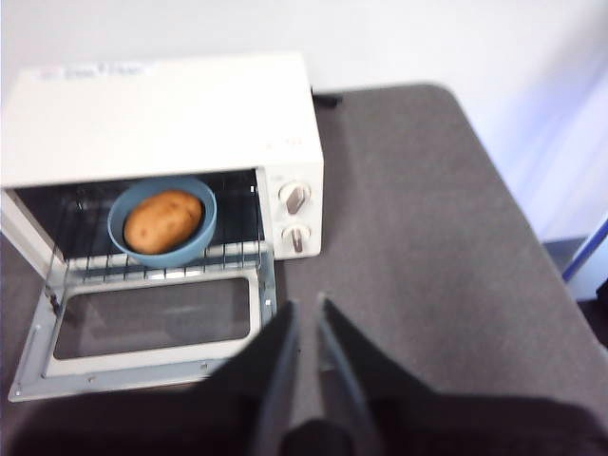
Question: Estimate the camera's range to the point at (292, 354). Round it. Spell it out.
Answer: Ten centimetres.

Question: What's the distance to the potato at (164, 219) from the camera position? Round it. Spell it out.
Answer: Forty-nine centimetres.

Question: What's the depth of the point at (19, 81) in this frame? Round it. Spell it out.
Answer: Fifty-two centimetres.

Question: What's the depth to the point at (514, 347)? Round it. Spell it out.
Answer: Fifty-four centimetres.

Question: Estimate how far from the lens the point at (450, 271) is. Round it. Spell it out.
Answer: Sixty-one centimetres.

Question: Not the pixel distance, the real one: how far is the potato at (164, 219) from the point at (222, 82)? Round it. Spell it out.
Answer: Nineteen centimetres.

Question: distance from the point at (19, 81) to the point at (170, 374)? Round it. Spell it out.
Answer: Forty centimetres.

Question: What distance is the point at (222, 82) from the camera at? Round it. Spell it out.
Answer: Fifty-three centimetres.

